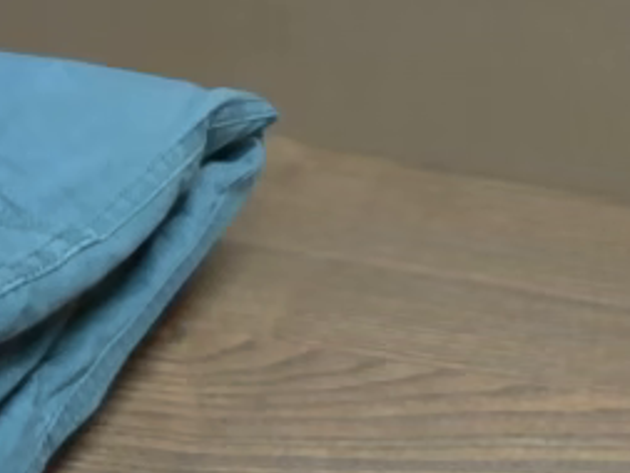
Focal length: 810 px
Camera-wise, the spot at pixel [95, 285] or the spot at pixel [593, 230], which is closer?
The spot at pixel [95, 285].
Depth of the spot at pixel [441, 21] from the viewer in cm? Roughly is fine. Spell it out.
Fifty-six centimetres.
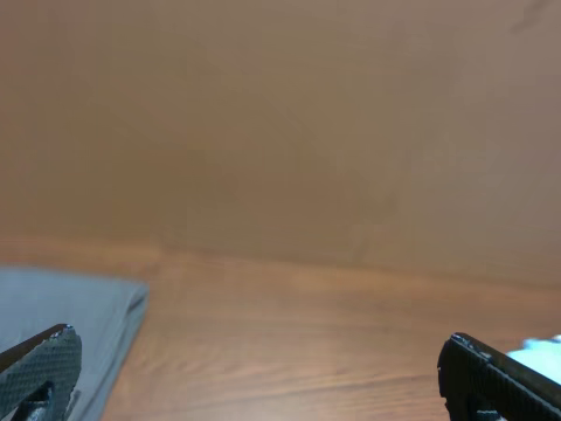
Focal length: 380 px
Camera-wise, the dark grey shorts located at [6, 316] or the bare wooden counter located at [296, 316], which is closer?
The dark grey shorts.
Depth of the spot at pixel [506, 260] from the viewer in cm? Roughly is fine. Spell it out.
Ninety centimetres.
